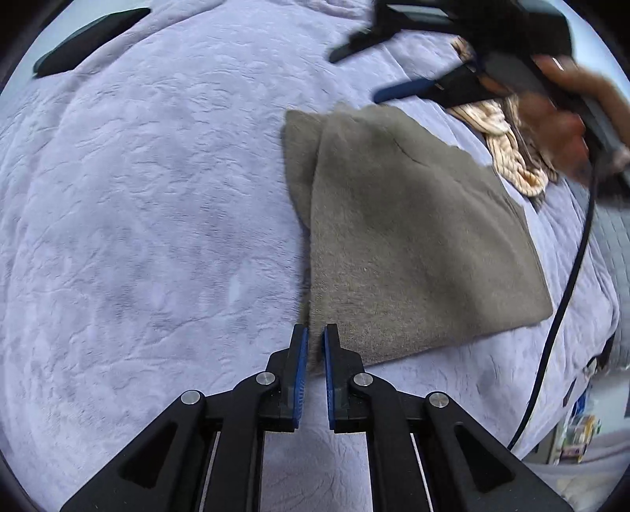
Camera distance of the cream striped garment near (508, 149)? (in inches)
About 16.3 in.

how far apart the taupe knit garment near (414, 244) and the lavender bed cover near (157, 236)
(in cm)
About 19.7 cm, straight-line.

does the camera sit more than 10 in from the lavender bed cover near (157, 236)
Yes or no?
no

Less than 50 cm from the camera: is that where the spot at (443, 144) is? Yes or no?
yes

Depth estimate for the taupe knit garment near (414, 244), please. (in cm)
I'd estimate 19.0 cm.

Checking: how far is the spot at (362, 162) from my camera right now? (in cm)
The spot at (362, 162) sits about 19.3 cm away.

